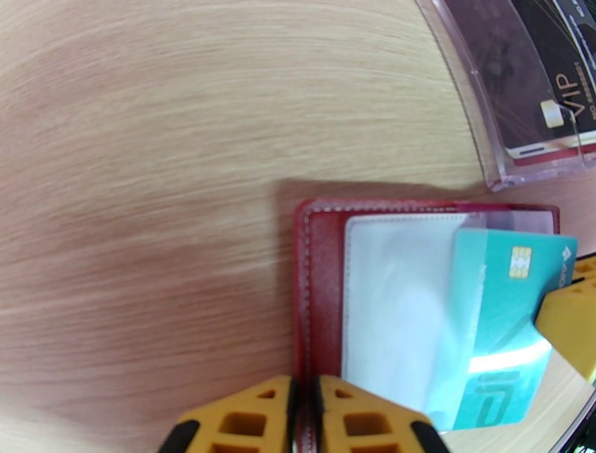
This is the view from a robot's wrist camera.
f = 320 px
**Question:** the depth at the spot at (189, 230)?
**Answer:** 3.3 inches

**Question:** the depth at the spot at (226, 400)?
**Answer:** 2.8 inches

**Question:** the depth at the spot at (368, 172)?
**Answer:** 3.9 inches

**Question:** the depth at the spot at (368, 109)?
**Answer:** 3.9 inches

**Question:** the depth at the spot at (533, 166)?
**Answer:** 4.0 inches

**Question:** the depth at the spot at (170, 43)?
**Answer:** 3.1 inches

